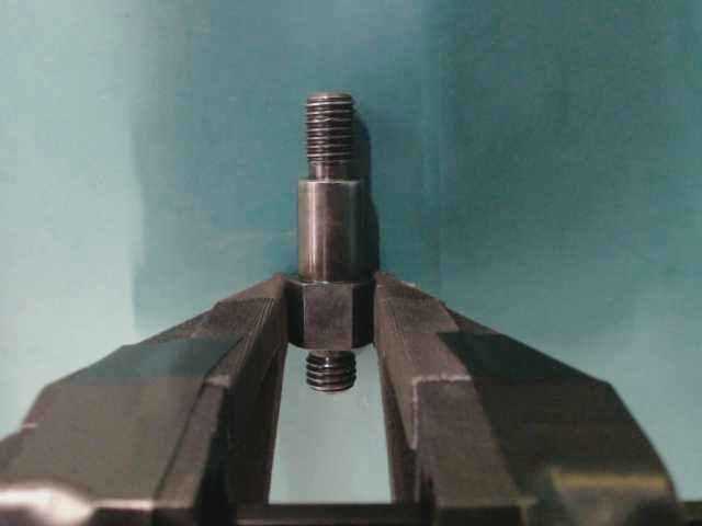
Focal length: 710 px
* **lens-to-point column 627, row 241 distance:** 15.9 centimetres
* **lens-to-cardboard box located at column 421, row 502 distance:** Not found
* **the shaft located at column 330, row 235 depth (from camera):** 15.6 centimetres
